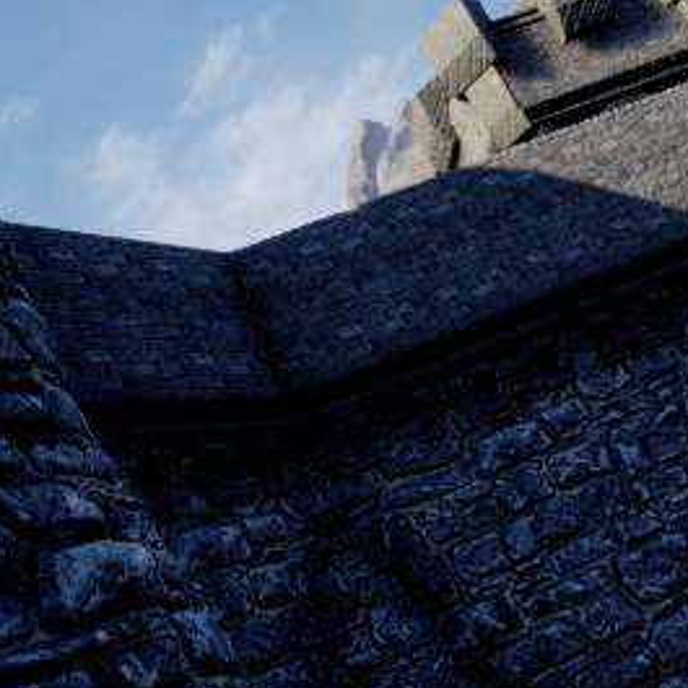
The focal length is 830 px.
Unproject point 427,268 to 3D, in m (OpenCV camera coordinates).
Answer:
(1.28, -1.10, 12.64)

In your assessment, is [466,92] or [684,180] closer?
[684,180]

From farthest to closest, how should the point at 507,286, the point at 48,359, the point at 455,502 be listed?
1. the point at 507,286
2. the point at 455,502
3. the point at 48,359

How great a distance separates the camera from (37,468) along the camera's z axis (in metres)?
5.16

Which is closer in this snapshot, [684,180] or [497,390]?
[497,390]

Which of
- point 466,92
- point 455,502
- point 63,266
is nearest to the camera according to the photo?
point 63,266

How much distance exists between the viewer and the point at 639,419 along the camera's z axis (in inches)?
476

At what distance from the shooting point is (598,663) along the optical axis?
10.7m

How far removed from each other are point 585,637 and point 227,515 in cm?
509

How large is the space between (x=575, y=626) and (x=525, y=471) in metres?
2.26

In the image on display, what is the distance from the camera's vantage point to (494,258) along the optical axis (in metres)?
12.7

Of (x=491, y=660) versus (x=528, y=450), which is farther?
(x=528, y=450)

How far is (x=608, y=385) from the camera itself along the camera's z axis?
12.3 metres

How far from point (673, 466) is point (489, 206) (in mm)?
4807

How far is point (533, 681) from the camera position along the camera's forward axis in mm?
10636

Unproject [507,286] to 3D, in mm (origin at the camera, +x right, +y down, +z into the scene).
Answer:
(2476, -822, 12490)

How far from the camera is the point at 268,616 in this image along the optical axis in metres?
9.97

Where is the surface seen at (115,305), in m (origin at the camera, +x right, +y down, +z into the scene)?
(-2.85, -0.46, 10.64)

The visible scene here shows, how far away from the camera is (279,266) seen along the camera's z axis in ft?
41.7

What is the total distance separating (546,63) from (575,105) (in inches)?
48.6

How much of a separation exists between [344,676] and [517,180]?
7.92m

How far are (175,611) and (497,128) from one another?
16.1 metres

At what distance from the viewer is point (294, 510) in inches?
444
